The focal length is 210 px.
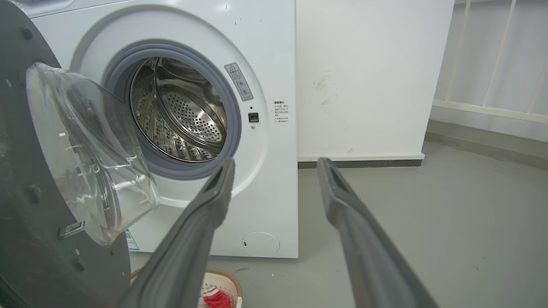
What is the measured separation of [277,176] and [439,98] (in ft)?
4.90

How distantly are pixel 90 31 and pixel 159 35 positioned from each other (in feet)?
0.49

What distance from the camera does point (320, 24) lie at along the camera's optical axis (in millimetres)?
876

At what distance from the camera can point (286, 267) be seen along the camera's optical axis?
668mm

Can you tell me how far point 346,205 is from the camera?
0.08 metres

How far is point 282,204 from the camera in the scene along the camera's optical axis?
0.56m

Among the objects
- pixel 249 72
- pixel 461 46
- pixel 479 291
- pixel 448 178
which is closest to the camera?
pixel 249 72

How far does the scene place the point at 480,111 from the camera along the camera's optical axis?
4.250ft

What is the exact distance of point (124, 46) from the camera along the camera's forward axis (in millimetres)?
440

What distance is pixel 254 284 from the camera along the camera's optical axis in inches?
24.59

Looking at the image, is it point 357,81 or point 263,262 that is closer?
point 263,262

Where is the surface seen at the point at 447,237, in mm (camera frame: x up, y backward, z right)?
(-295, -711, 607)

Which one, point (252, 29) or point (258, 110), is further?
point (258, 110)

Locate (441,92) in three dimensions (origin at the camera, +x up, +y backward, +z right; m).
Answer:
(0.402, -1.393, 1.139)

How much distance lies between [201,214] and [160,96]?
0.92 m

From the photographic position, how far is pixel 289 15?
0.37 meters

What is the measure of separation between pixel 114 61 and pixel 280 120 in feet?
1.26

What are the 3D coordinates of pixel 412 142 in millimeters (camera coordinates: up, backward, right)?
(50, -1071, 716)

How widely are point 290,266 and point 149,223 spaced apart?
454 mm

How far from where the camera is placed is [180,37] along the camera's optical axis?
0.42 m

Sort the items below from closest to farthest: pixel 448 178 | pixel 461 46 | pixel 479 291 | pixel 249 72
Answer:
pixel 249 72, pixel 479 291, pixel 448 178, pixel 461 46

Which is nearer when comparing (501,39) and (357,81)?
(357,81)

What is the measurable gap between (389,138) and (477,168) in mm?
501
